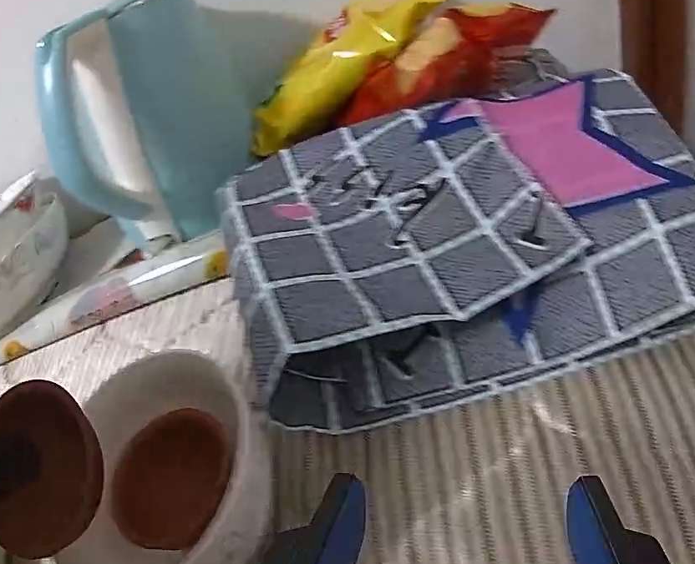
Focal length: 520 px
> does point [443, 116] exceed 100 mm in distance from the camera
Yes
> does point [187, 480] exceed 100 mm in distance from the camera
Yes
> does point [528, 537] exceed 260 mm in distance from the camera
No
